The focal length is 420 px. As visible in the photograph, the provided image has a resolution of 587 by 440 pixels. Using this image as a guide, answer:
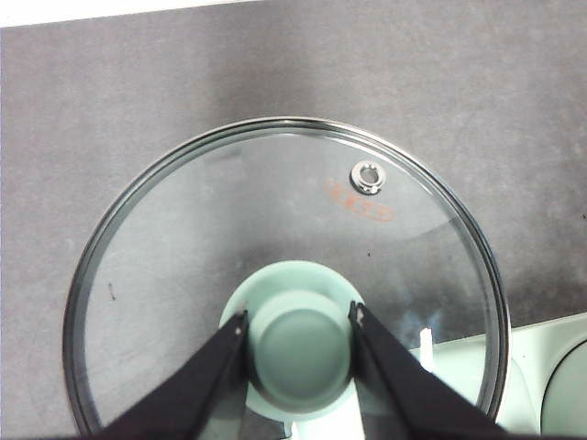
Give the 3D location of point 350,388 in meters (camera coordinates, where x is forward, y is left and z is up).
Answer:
(0.112, -0.013, -0.045)

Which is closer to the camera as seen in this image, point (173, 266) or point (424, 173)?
point (424, 173)

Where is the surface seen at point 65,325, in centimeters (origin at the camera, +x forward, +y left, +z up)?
(14.7, 8.3, -3.7)

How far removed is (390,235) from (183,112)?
23.3 centimetres

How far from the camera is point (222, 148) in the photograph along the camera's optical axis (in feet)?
0.539

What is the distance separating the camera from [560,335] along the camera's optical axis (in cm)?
32.9

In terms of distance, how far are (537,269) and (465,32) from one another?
0.266m

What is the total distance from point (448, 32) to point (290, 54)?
0.178m

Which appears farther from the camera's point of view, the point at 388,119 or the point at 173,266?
the point at 388,119

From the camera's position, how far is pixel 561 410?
29.5 centimetres

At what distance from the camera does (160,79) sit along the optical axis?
16.51 inches

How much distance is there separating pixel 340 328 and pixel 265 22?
0.418 metres

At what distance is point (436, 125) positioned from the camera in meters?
0.431

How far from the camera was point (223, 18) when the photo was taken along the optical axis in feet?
1.456

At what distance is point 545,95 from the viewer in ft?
1.474

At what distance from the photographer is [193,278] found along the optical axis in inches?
14.64

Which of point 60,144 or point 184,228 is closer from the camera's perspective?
point 184,228

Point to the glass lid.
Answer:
(275,238)
